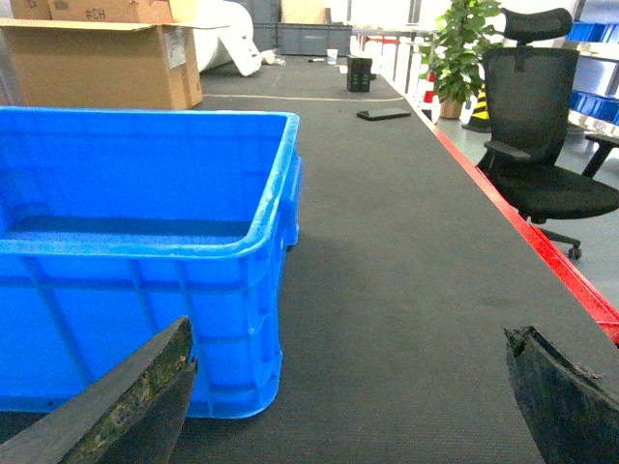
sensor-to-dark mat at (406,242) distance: 22.3 in
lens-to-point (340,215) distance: 25.2 in
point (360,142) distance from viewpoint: 38.6 in
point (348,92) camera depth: 60.6 in
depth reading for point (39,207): 22.3 in
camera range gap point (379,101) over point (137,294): 45.4 in
